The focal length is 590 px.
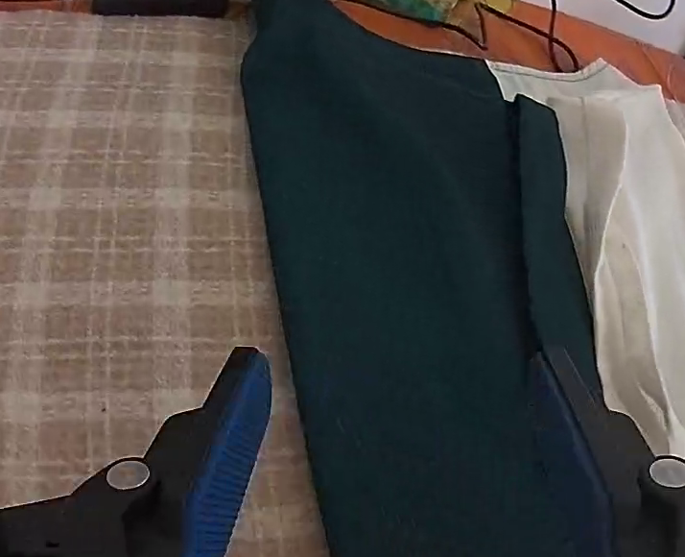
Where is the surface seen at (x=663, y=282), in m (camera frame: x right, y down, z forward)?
(0.148, 0.005, 0.245)

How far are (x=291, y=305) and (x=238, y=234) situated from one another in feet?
0.106

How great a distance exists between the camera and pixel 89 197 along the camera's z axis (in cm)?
18.3

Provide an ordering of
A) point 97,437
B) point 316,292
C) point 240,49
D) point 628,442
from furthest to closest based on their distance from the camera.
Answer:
point 240,49
point 316,292
point 97,437
point 628,442

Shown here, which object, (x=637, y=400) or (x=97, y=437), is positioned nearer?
(x=97, y=437)

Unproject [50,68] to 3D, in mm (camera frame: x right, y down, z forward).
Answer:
(-117, -78, 202)

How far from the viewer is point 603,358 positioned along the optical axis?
0.643ft

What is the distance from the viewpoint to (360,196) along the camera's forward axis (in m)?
0.206

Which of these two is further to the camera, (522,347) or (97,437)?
(522,347)

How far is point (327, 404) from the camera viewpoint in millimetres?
168

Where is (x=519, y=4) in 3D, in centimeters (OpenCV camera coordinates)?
(11.4, -17.7, 34.0)

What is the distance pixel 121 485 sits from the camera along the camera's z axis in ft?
0.257

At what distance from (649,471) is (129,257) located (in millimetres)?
156

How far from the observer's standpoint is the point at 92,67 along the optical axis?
0.208 m

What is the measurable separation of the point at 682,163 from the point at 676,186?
0.90 inches

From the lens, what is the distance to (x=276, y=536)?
152 mm

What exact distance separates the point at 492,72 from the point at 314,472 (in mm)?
210

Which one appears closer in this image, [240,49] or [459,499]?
[459,499]

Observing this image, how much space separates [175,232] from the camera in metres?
0.187

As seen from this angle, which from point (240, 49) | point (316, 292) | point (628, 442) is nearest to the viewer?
point (628, 442)

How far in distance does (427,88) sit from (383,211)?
0.245 feet

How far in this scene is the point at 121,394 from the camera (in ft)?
0.517

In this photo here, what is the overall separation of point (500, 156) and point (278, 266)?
0.111m
